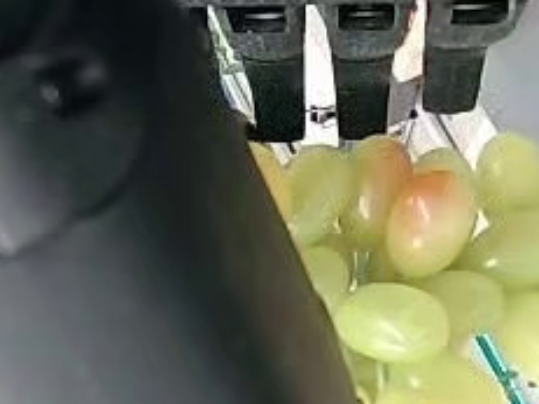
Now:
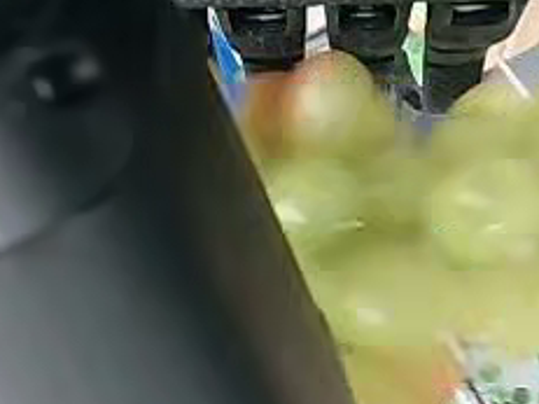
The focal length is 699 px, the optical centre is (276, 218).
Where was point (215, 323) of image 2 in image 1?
on the gripper
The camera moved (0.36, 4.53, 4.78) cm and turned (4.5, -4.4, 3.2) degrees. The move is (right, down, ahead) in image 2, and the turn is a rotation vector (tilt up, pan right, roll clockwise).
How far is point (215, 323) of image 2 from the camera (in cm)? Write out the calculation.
Same point in image 1: it moves with the camera, so can't triangulate
Depth ~ 6.8 cm
